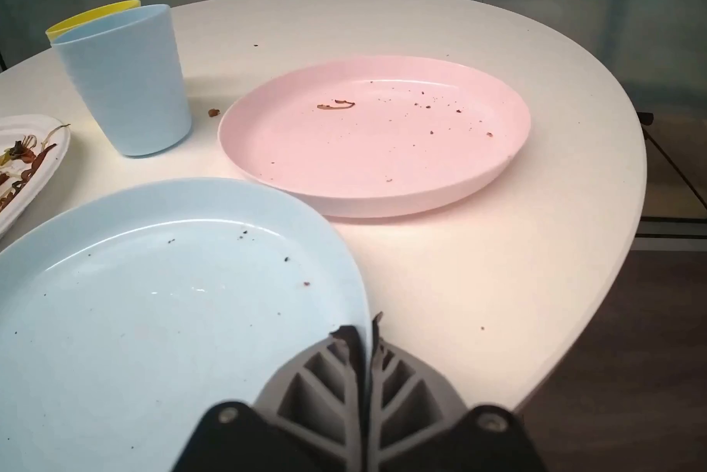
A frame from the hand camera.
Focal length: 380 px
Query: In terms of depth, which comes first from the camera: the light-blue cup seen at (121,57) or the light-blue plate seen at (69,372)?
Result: The light-blue plate
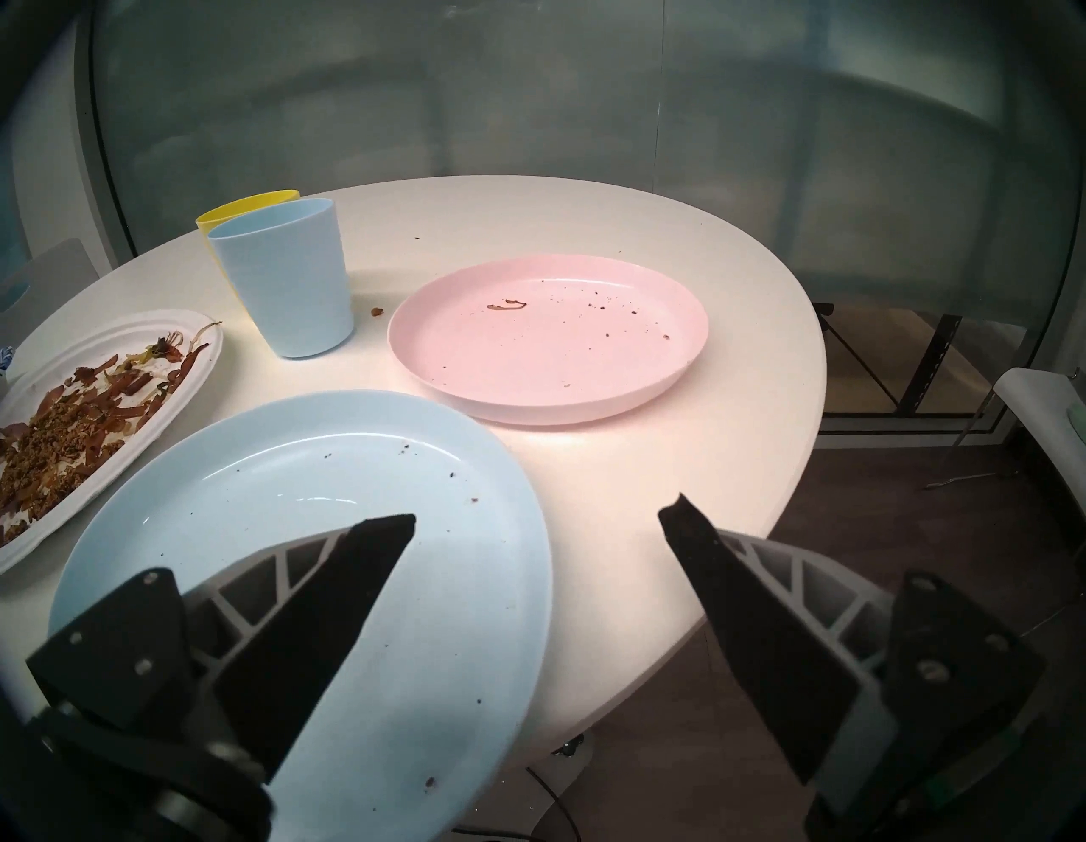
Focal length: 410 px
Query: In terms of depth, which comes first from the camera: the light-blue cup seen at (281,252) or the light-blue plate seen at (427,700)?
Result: The light-blue plate
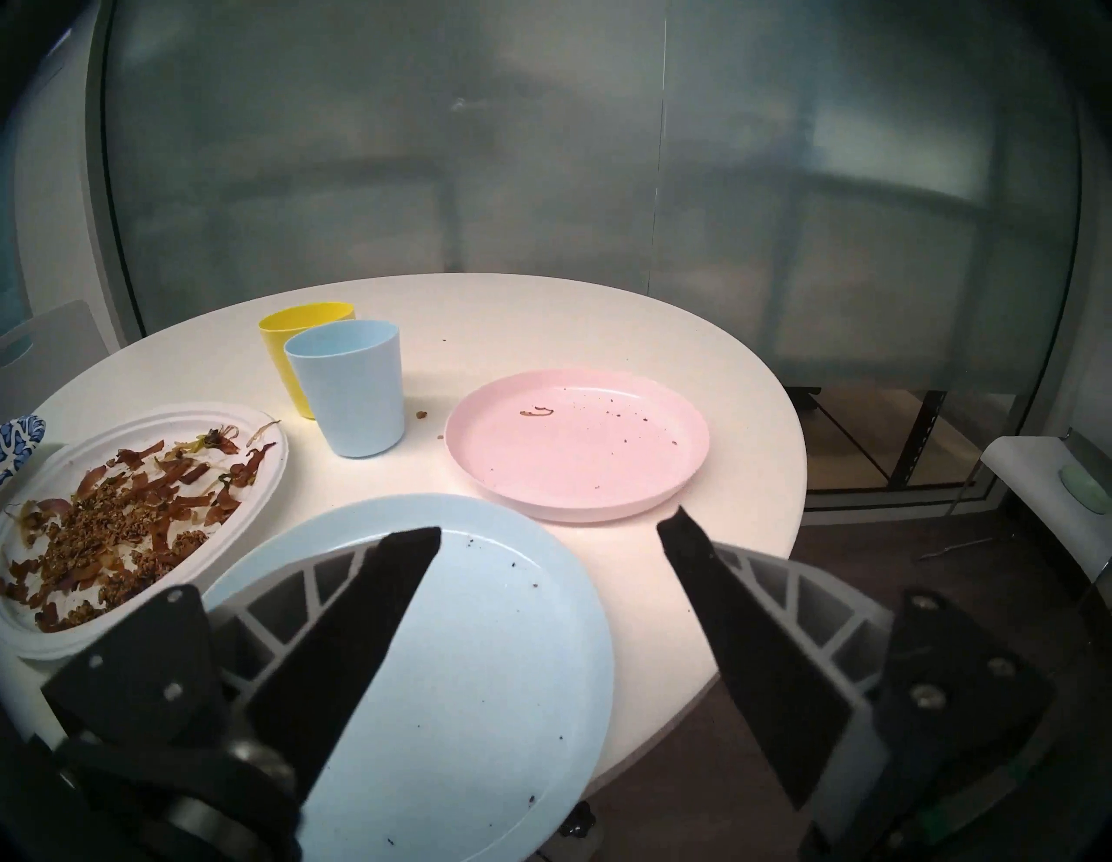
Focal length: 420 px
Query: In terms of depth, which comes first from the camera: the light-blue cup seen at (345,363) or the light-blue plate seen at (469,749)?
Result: The light-blue plate
